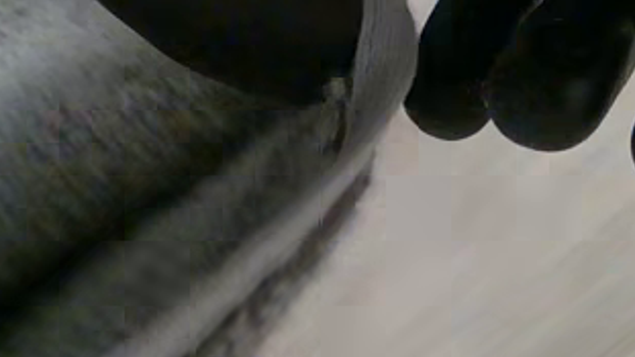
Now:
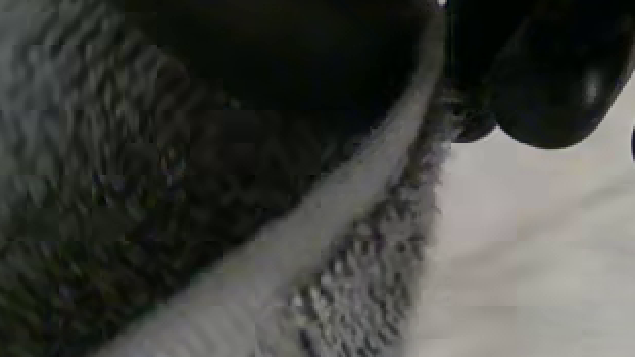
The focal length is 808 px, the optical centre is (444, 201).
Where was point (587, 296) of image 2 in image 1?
out of view
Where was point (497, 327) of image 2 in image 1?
out of view
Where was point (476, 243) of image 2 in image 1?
out of view
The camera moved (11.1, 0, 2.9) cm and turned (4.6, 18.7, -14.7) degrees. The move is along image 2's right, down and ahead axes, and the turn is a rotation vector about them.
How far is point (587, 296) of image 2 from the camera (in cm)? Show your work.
In image 1: out of view, so can't triangulate
Depth ≈ 61.6 cm
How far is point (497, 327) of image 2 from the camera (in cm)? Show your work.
In image 1: out of view, so can't triangulate
Depth ≈ 59.6 cm
